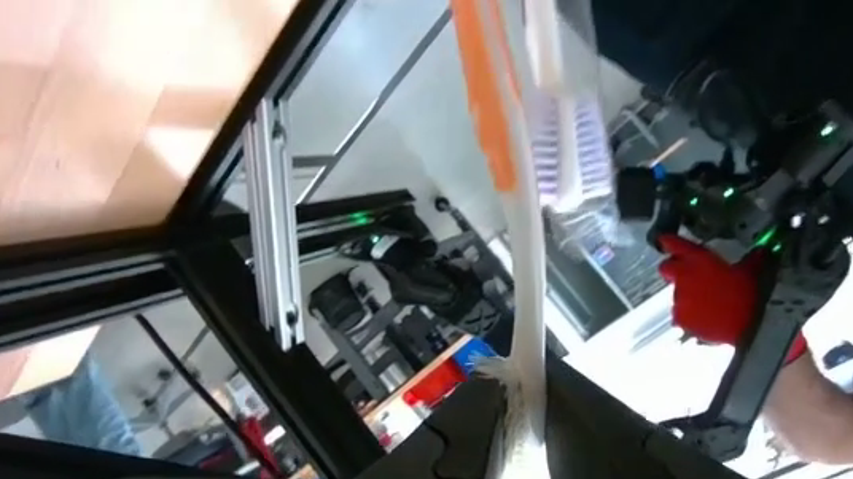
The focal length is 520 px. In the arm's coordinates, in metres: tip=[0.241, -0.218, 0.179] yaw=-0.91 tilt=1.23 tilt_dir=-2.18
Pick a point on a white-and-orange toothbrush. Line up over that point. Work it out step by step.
White-and-orange toothbrush: pixel (506, 190)
Going straight down, the gripper lands: above the image
Error right in the image ≈ 0.022 m
Error up in the image ≈ 0.015 m (as if seen from straight overhead; perspective puts the point's pixel below the landing spot)
Image right, in the arm's axes = (cos(yaw), sin(yaw)) = (cos(-0.91), sin(-0.91)) = (0.614, -0.790)
Image up, in the arm's axes = (-sin(yaw), cos(yaw)) = (0.790, 0.614)
Move = error right * image right + error up * image up = 0.022 * (0.614, -0.790) + 0.015 * (0.790, 0.614) = (0.025, -0.008) m
Target = tip + move = (0.241, -0.218) + (0.025, -0.008) = (0.266, -0.226) m
Distance to move = sqrt(0.025^2 + (-0.008)^2) = 0.026 m
Lined up before moving (within 0.02 m)? 0.026 >= 0.02, so no
